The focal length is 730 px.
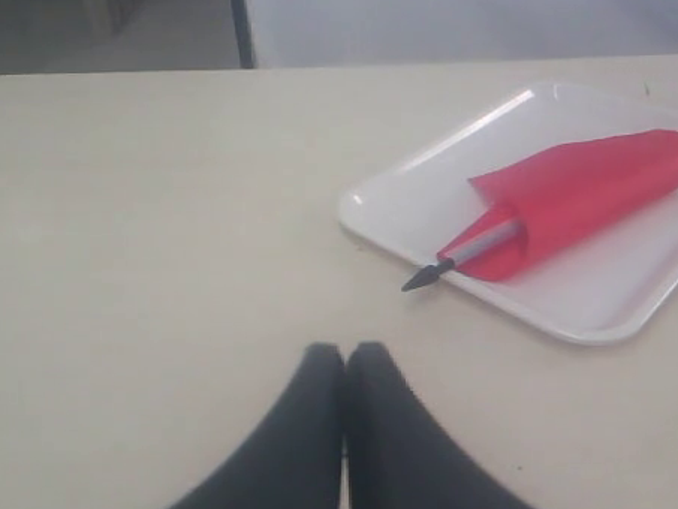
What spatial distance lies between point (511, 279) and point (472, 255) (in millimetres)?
27

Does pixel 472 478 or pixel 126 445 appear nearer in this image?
pixel 472 478

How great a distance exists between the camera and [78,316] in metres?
0.415

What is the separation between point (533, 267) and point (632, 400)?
9.9 centimetres

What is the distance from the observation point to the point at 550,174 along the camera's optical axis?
0.433 metres

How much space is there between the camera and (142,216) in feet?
1.614

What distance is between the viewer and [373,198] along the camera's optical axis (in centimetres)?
48.3

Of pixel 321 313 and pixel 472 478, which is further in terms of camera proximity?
pixel 321 313

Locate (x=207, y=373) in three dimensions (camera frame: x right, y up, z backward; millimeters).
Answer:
(-66, -59, -375)

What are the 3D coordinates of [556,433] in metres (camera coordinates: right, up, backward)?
(0.096, -0.079, -0.331)

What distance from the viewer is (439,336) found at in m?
0.384

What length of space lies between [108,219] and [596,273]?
1.012 feet

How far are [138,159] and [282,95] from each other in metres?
0.140

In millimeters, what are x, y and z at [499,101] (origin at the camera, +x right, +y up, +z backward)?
(128, 123, -583)

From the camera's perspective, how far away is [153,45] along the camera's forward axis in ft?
8.057

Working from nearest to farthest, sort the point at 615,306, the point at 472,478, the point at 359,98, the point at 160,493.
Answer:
1. the point at 472,478
2. the point at 160,493
3. the point at 615,306
4. the point at 359,98

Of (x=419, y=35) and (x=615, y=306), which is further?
(x=419, y=35)

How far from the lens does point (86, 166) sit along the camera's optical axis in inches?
21.66

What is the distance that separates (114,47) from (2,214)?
6.986 ft

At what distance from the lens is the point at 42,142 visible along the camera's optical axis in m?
0.585

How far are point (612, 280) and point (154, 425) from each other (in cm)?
25.0

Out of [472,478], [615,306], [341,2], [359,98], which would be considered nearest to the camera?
[472,478]

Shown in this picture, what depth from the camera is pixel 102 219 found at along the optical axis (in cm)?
49.2
